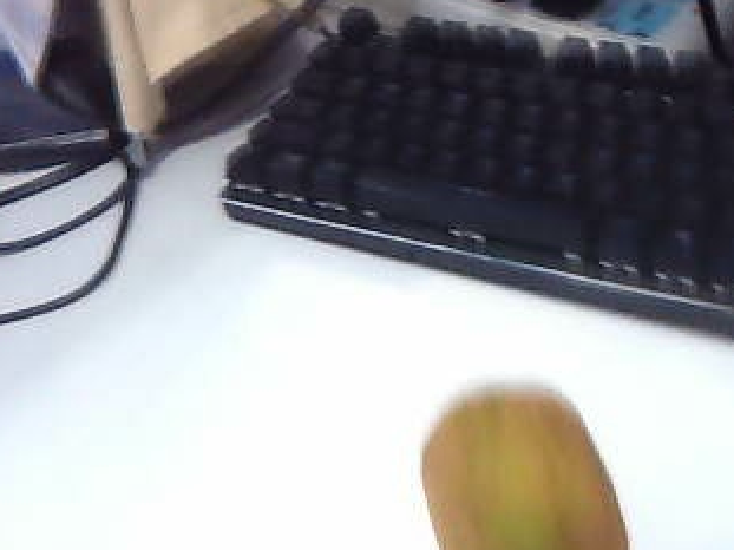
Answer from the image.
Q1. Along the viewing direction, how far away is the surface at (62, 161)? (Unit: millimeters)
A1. Approx. 601 mm.

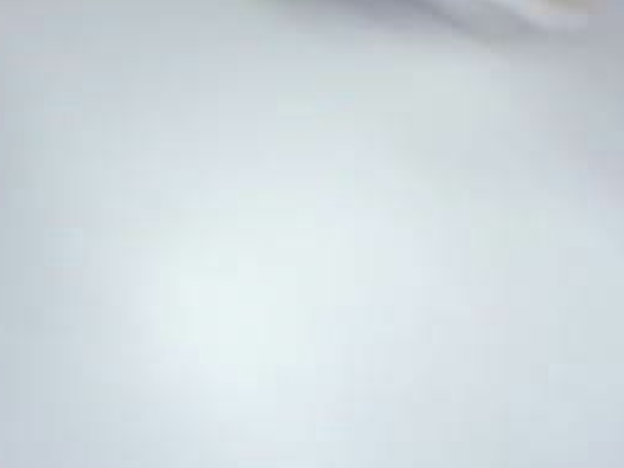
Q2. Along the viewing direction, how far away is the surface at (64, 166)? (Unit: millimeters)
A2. Approx. 295 mm.

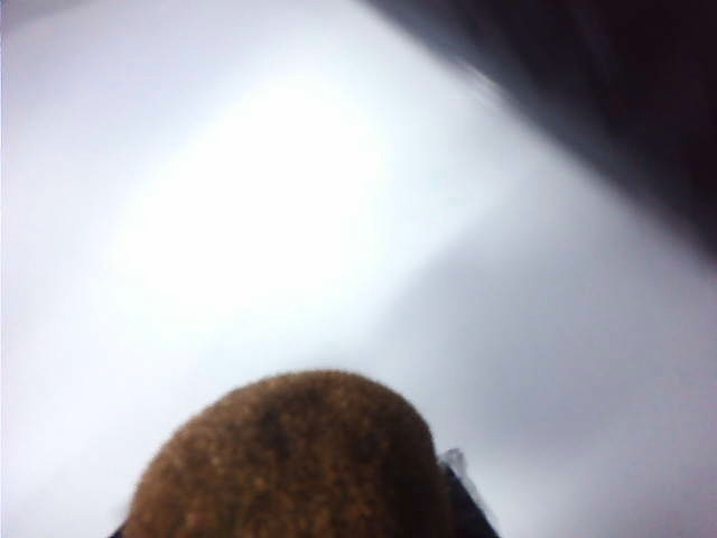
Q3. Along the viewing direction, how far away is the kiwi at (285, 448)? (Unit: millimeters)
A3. Approx. 69 mm.

